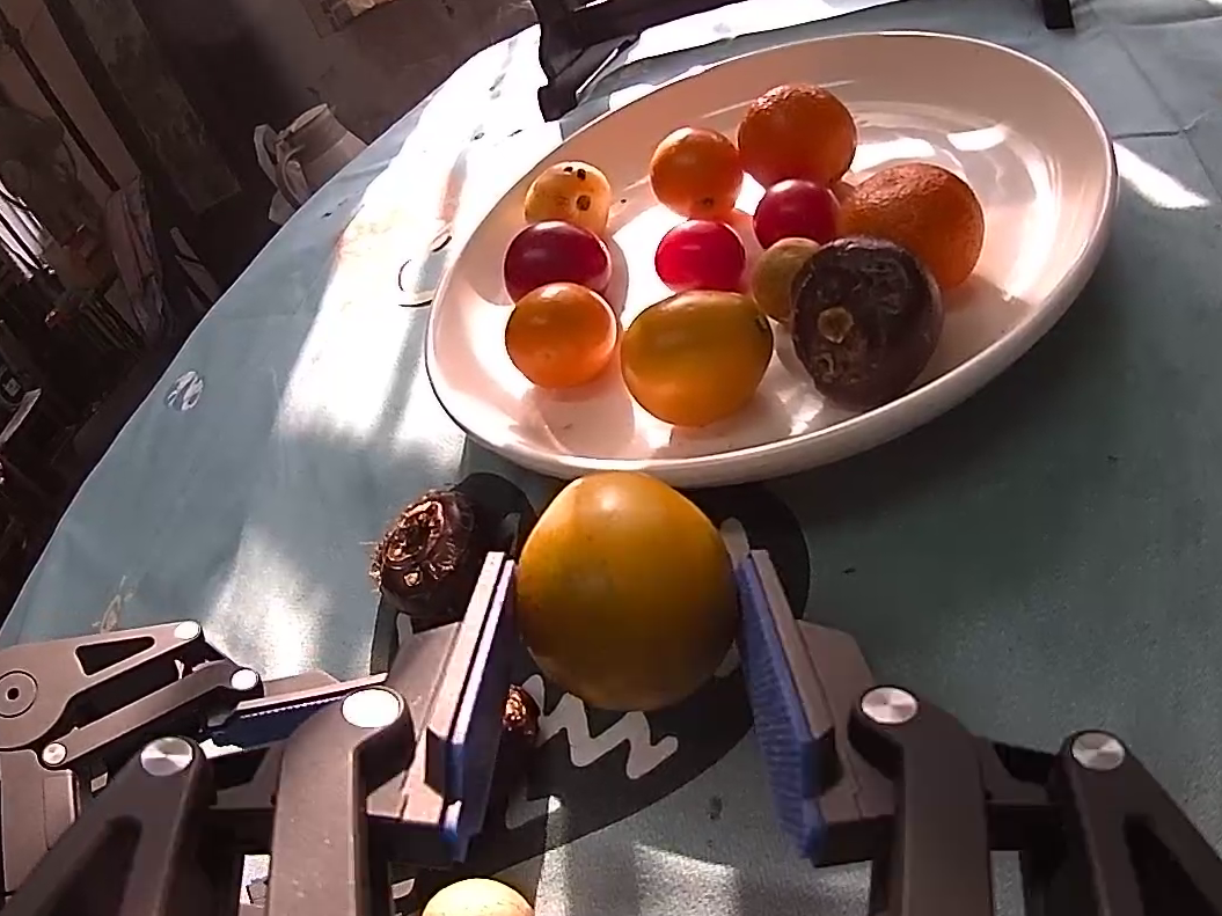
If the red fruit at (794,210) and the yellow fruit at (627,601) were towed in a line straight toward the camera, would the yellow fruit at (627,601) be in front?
Yes.

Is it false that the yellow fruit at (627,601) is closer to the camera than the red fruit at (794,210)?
No.

